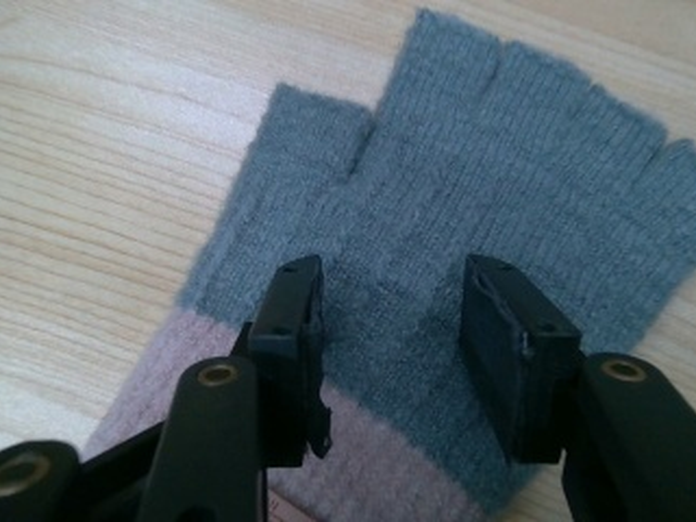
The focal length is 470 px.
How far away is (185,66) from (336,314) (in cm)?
8.9

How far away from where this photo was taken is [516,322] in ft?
0.234

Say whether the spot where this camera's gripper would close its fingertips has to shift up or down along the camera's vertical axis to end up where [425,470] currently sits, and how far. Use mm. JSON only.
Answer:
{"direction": "down", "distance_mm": 45}

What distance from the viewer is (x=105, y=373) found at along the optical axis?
0.123 meters

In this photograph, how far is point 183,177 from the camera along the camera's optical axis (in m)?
0.132

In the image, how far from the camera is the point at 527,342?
0.068 meters

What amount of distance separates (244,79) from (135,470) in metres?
0.108

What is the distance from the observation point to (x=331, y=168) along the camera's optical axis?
127mm

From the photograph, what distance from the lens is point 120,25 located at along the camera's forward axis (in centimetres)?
14.1

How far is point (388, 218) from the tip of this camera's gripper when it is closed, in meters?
0.020

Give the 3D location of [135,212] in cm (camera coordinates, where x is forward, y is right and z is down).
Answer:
(13.1, -5.8, -1.4)

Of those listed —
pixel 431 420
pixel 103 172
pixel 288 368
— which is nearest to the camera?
pixel 288 368

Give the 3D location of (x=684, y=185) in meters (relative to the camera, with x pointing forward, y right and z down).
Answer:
(0.116, 0.084, -0.019)

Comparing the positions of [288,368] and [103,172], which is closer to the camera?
[288,368]

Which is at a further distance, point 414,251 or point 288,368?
point 414,251

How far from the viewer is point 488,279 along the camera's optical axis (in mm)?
85

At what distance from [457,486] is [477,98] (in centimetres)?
9.9

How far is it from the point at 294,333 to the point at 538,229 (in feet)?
0.251

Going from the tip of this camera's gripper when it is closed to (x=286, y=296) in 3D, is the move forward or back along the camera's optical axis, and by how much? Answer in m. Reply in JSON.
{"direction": "back", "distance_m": 0.031}

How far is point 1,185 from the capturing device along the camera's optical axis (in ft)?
0.440

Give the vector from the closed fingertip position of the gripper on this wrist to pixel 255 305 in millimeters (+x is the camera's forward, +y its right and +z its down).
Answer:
(10, -34, 5)

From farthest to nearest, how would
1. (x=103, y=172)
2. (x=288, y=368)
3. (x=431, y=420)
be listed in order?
(x=103, y=172), (x=431, y=420), (x=288, y=368)

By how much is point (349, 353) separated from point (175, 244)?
6.0cm

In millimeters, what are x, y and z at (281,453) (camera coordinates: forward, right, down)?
(73, -10, 30)

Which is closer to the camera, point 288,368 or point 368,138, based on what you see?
point 288,368

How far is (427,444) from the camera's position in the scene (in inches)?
4.51
